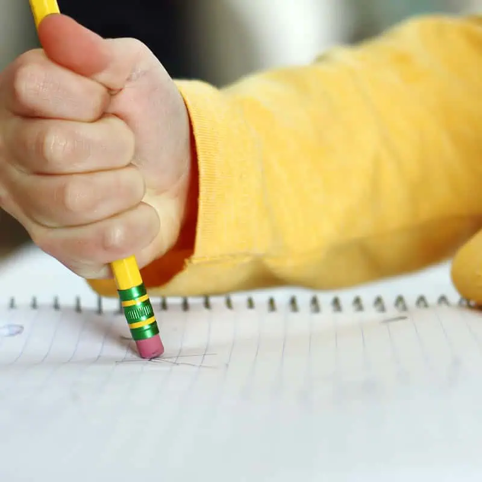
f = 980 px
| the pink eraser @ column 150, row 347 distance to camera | 26.0 centimetres |
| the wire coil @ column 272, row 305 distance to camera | 29.6 centimetres |
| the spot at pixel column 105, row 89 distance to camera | 24.8 centimetres |
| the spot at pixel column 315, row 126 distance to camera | 35.1 centimetres |
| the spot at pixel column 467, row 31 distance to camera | 38.7 centimetres |
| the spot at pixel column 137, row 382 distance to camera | 24.0 centimetres |
